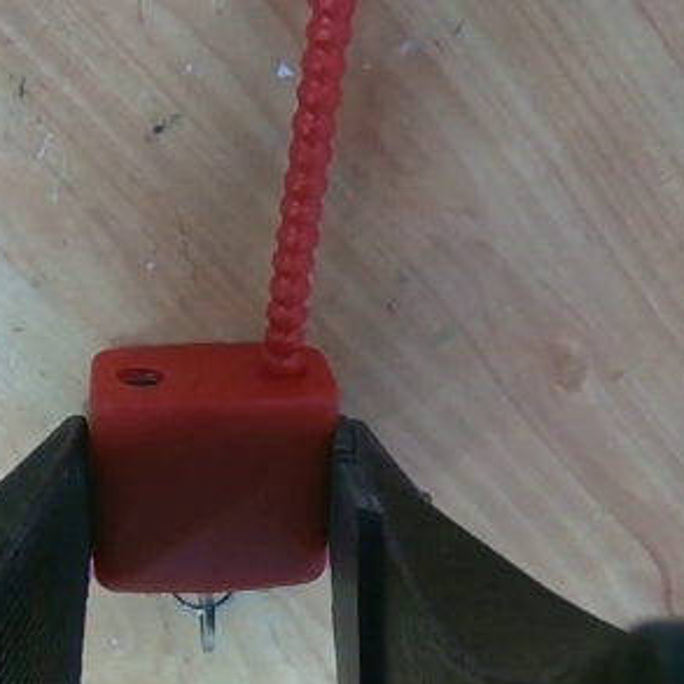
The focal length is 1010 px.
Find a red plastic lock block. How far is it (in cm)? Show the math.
Location: (208, 433)
Edges: (214, 344), (214, 591)
Size in the image = 591 - 344 = 247 px
Real size ≈ 3.4 cm
Depth = focal length · real size / size in the image = 1010 · 3.4 / 247 = 13.9 cm
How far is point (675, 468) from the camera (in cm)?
16.6
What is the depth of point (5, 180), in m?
0.134
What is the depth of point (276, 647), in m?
0.177
